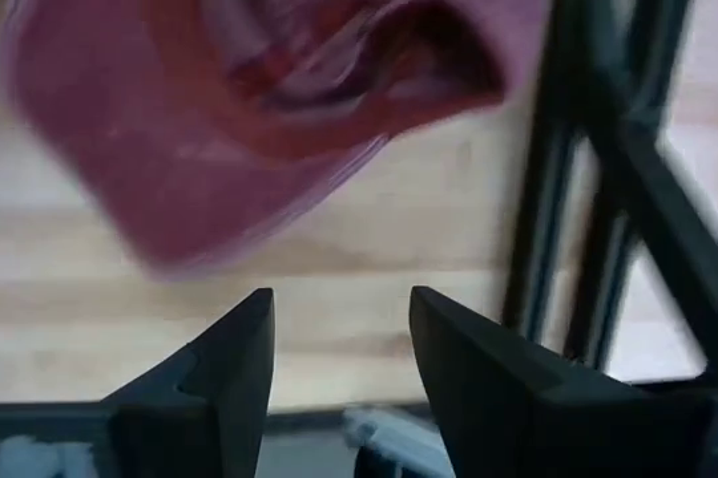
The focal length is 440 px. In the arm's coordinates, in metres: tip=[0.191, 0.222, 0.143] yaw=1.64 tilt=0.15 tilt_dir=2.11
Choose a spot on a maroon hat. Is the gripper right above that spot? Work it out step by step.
Maroon hat: at (213, 105)
Where the gripper would land: (294, 195)
Gap right in the picture: about -0.043 m
Gap up in the picture: about 0.050 m
Picture right, in the arm's axes = (cos(yaw), sin(yaw)) = (cos(1.64), sin(1.64)) = (-0.069, 0.998)
Picture up, in the arm's axes = (-sin(yaw), cos(yaw)) = (-0.998, -0.069)
Move = gap right * picture right + gap up * picture up = -0.043 * (-0.069, 0.998) + 0.050 * (-0.998, -0.069) = (-0.047, -0.046) m
Goal = tip + move = (0.191, 0.222) + (-0.047, -0.046) = (0.144, 0.176) m
Distance to move = sqrt((-0.047)^2 + (-0.046)^2) = 0.066 m
Lined up (within 0.02 m)? 0.066 >= 0.02, so no
